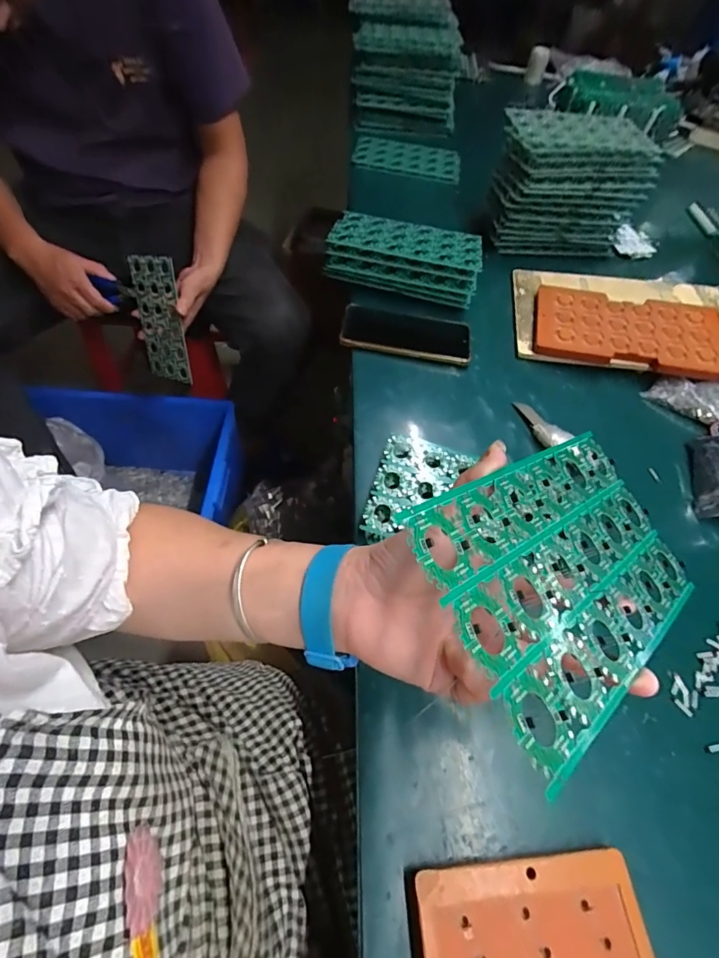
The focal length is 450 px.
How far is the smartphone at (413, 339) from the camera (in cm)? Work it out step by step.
Edge pixels: (341, 324), (469, 346)
True span across the view ~ 17.0 cm
Span in pixels = sqrt((469 - 341)**2 + (346 - 324)**2) = 130 px
Distance from the camera = focal length * true span / span in pixels = 450 * 17.0 / 130 = 58.8 cm
